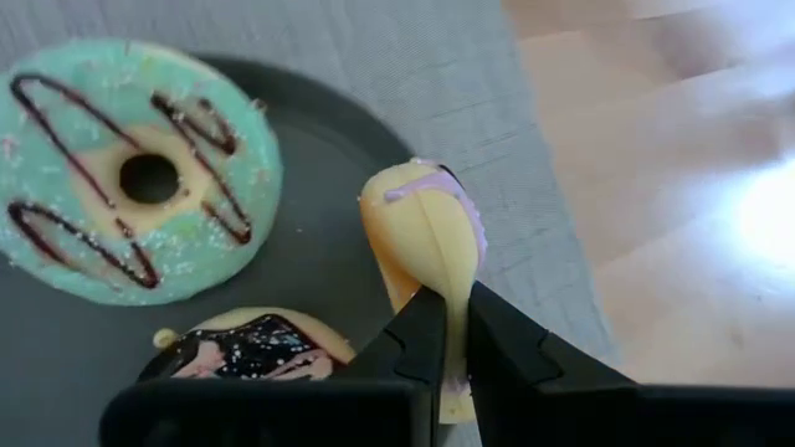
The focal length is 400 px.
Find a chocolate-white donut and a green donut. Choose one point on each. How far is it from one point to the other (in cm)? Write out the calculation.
Chocolate-white donut: at (242, 348), depth ≈ 13.0 cm
Green donut: at (131, 186), depth ≈ 12.8 cm
Gap in the image plane ≈ 6.3 cm
Depth gap = 13.0 - 12.8 = 0.2 cm
Total distance = √(gap in the image plane² + depth gap²) = √(6.3² + 0.2²) = 6.3 cm
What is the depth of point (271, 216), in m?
0.145
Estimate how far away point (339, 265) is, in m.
0.173
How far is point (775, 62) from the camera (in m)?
0.328
